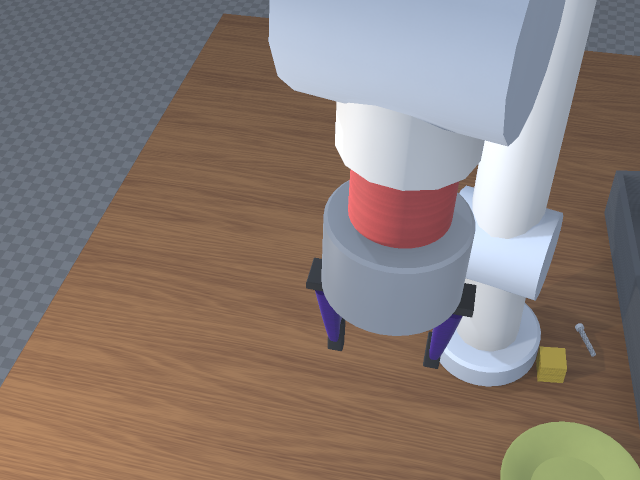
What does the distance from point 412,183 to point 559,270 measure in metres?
0.720

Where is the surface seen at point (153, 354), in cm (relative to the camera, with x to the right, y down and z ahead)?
(-19.5, 13.4, 98.5)

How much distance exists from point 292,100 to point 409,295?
0.919m

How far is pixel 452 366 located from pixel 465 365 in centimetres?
2.0

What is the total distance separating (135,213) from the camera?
114.6cm

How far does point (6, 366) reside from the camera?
5.884 ft

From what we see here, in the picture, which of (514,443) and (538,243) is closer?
(538,243)

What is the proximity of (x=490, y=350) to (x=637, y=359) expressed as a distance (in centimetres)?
15.8

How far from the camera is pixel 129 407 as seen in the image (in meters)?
0.937

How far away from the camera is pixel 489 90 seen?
308mm

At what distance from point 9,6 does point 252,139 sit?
1.910 m

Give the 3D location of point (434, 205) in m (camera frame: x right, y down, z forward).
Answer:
(0.054, -0.016, 0.396)

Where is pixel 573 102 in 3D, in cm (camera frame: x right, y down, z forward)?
(38.1, -20.7, 126.3)

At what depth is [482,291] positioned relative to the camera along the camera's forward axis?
85.5 centimetres

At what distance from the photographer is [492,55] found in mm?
300

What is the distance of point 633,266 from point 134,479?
59.4 centimetres

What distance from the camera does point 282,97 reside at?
130.6cm

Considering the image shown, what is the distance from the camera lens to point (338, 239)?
0.420m

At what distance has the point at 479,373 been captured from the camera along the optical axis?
2.997 feet

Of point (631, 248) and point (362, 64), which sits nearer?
point (362, 64)

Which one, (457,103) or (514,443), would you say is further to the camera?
(514,443)

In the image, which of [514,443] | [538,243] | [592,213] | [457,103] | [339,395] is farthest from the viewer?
[592,213]

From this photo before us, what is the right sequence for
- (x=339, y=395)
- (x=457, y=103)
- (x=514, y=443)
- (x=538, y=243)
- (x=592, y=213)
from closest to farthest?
(x=457, y=103) < (x=538, y=243) < (x=514, y=443) < (x=339, y=395) < (x=592, y=213)
